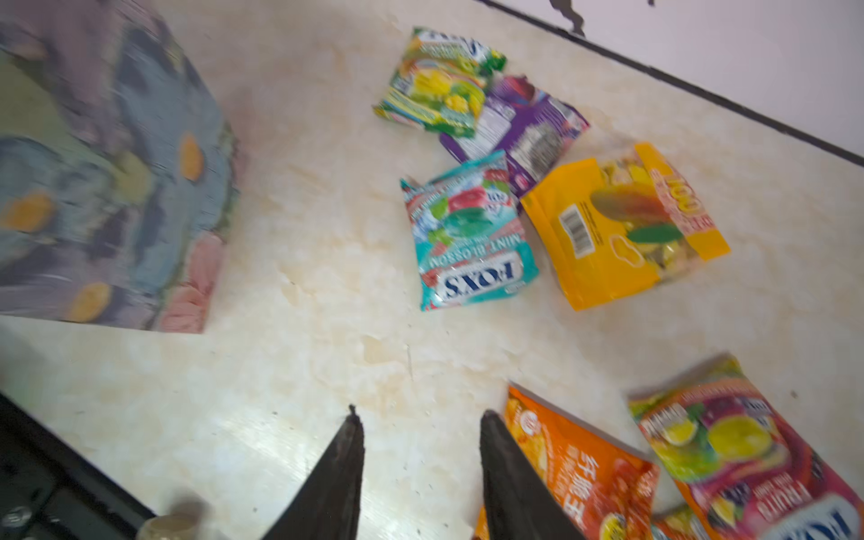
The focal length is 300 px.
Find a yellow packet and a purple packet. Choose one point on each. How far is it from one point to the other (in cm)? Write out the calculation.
Yellow packet: at (619, 216), depth ~ 30.3 cm
Purple packet: at (532, 126), depth ~ 36.1 cm
Offset in the image plane ~ 12.6 cm
Depth offset = 36.1 - 30.3 = 5.8 cm
Total distance = sqrt(offset in the image plane**2 + depth offset**2) = sqrt(12.6**2 + 5.8**2) = 13.9 cm
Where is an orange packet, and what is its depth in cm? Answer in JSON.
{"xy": [598, 477], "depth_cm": 27.6}
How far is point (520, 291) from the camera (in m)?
0.339
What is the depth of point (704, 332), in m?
0.330
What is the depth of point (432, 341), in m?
0.324
